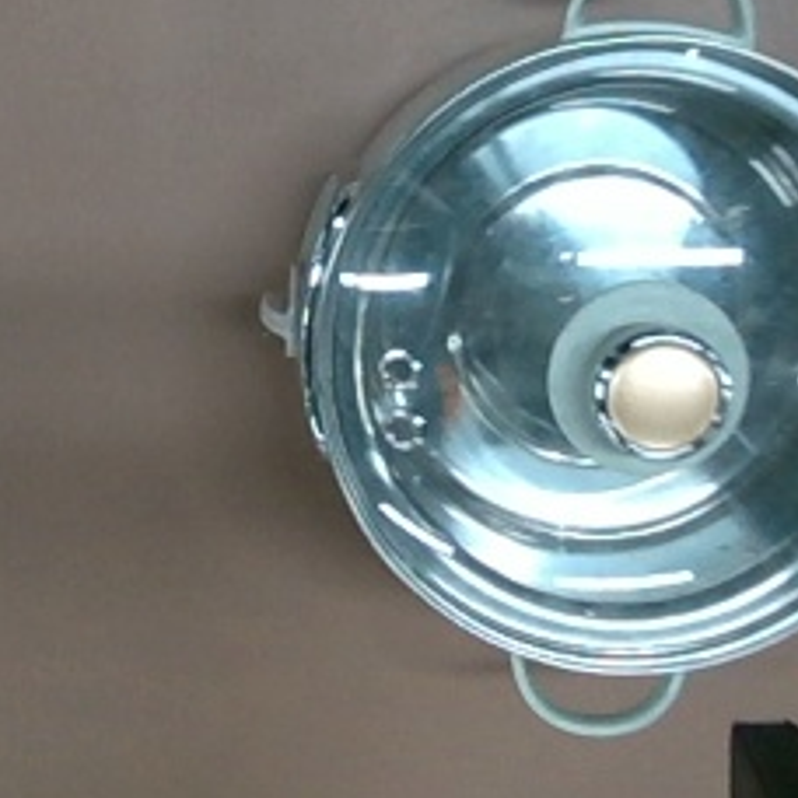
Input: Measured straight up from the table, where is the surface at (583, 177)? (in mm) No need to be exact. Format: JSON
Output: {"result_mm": 32}
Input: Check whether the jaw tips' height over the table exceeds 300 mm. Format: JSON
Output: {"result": true}
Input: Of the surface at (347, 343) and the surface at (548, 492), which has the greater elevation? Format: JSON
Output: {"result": "surface at (347, 343)"}
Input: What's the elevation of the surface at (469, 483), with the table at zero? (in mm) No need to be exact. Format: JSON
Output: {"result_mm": 98}
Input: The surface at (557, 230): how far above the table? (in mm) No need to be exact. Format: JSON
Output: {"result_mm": 33}
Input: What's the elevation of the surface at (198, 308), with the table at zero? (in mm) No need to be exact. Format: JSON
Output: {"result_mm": 0}
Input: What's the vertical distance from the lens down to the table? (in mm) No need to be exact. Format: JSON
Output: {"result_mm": 625}
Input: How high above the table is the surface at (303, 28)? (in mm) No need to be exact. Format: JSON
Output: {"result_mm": 0}
